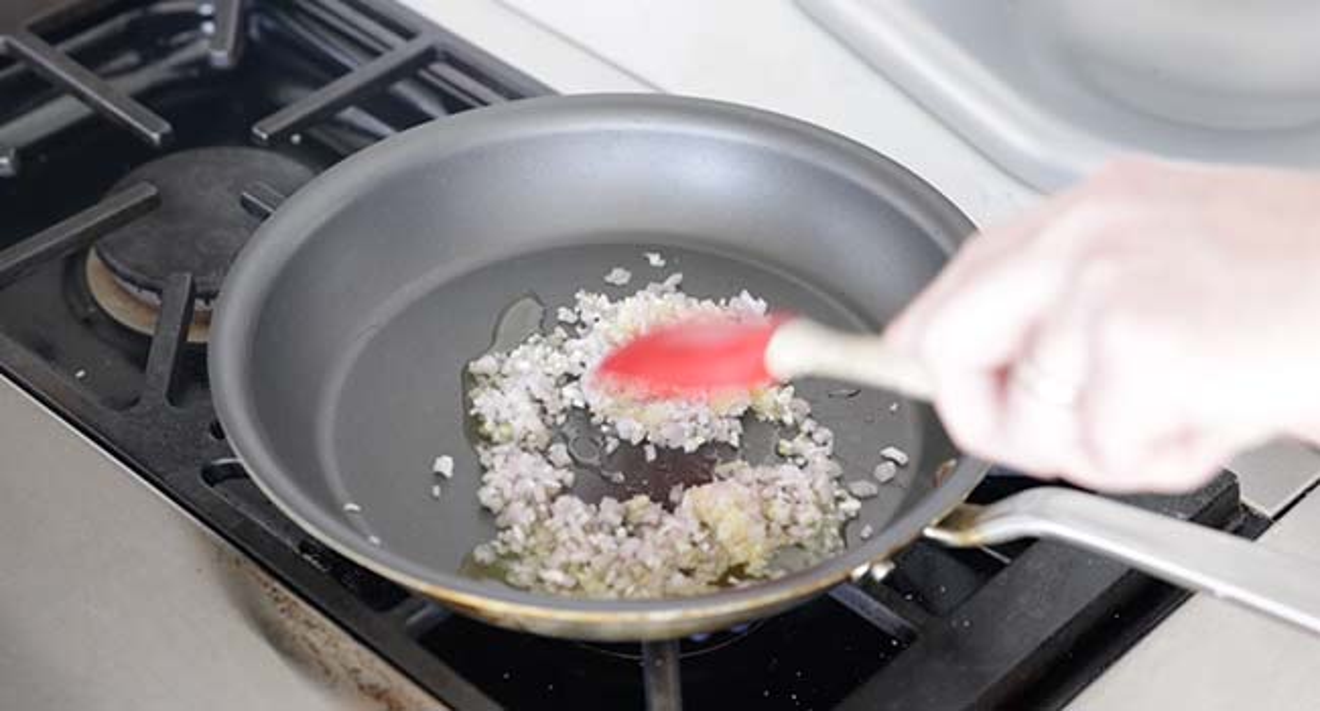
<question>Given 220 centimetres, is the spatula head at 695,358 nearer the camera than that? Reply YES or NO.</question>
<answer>YES</answer>
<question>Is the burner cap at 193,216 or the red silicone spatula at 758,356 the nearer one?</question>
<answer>The red silicone spatula</answer>
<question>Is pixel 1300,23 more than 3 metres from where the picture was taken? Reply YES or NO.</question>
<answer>NO</answer>
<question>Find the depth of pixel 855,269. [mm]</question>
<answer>1110 millimetres</answer>
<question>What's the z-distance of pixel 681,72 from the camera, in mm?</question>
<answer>1296 millimetres</answer>
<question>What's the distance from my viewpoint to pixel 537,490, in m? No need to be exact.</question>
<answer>1.02 metres</answer>
